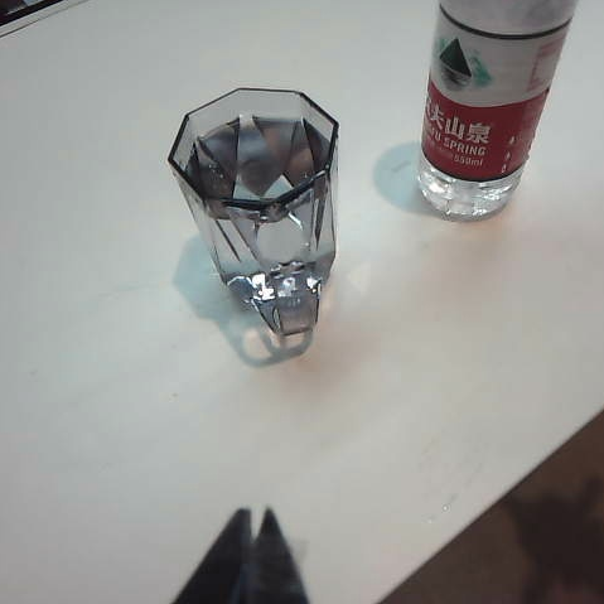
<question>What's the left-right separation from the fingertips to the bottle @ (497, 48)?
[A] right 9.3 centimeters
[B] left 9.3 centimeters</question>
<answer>[A] right 9.3 centimeters</answer>
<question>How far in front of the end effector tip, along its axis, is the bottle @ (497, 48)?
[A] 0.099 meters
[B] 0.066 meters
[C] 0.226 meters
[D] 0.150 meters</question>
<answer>[C] 0.226 meters</answer>
